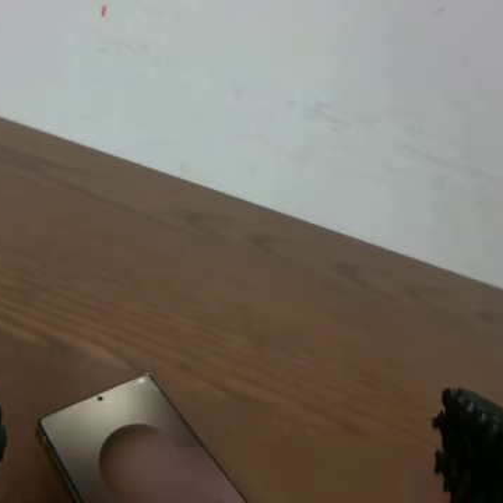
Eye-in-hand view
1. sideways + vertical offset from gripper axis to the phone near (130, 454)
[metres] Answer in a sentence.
In the wrist camera view, aligning the jaws with the phone near (130, 454) takes a move of 0.055m to the left and 0.142m down.
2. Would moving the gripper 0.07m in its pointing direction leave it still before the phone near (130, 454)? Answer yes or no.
yes
